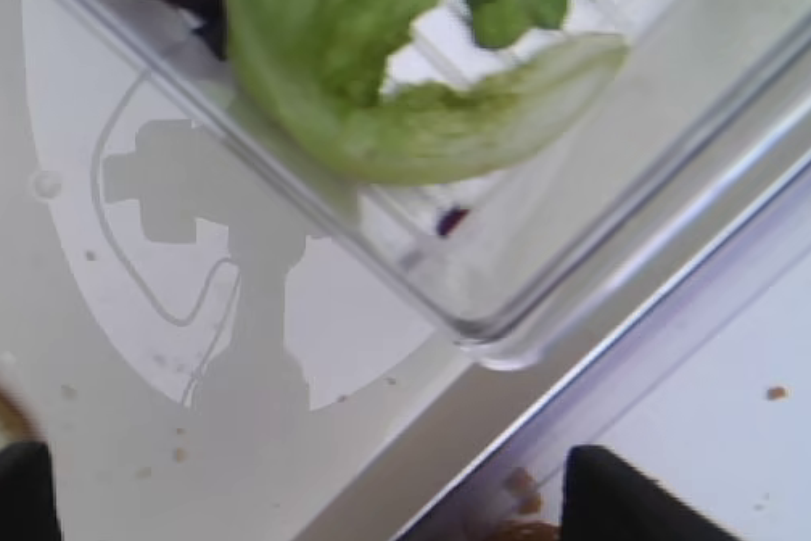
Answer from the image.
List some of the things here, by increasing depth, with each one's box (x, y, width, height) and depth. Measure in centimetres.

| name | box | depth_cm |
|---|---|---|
| purple leafy vegetable | [193, 16, 34, 44] | 17.3 |
| brown object | [504, 467, 40, 50] | 23.1 |

